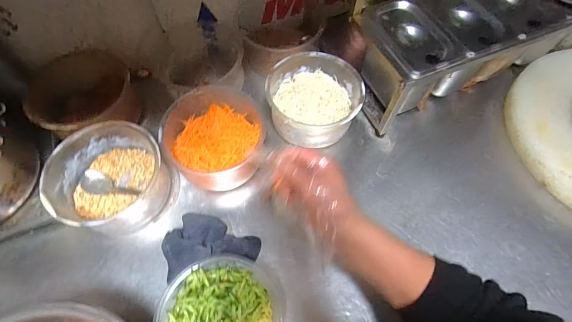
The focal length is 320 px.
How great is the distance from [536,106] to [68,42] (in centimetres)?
90.3

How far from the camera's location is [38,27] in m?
0.553

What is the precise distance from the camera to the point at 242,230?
554mm

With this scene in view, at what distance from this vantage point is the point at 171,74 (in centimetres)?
67.7

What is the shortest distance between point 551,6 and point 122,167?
0.844m

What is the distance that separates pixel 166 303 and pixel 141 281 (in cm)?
10.9

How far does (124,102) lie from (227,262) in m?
0.353

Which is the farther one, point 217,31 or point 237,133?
point 217,31

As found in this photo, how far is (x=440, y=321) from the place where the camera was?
1.124ft

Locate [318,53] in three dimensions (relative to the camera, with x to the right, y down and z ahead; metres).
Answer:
(0.063, -0.211, 0.628)

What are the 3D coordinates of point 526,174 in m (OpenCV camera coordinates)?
(0.459, 0.025, 0.608)

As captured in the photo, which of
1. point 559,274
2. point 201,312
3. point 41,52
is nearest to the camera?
point 201,312

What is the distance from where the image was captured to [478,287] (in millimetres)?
338

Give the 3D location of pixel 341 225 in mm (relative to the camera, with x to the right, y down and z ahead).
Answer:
(61, 71, 349)

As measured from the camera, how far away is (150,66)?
65.4 cm

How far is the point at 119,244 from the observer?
0.532 m

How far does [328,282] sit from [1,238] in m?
0.554

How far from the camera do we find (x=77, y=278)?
1.684 ft

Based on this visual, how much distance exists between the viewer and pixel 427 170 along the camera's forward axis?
60.9 centimetres

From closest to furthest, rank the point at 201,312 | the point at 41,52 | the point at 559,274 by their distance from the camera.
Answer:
the point at 201,312 < the point at 559,274 < the point at 41,52

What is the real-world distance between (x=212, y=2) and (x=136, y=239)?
1.556 ft

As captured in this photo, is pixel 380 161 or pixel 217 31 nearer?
pixel 380 161

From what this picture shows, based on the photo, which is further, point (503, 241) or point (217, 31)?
point (217, 31)
